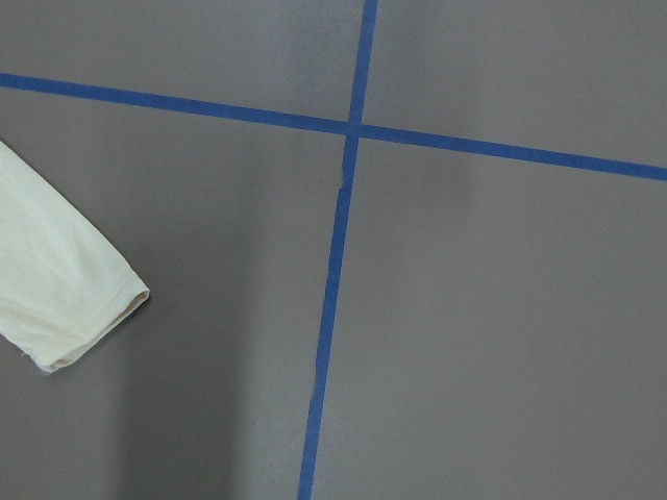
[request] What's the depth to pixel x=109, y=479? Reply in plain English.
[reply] From the lens, pixel x=109, y=479 is about 355 millimeters away.
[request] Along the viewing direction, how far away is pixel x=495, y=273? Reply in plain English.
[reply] Measured from the camera, pixel x=495, y=273 is 370 millimeters away.
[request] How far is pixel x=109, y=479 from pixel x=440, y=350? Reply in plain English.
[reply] Between pixel x=109, y=479 and pixel x=440, y=350, the distance is 264 millimeters.
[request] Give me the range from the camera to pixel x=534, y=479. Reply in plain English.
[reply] Looking through the camera, pixel x=534, y=479 is about 371 millimeters away.
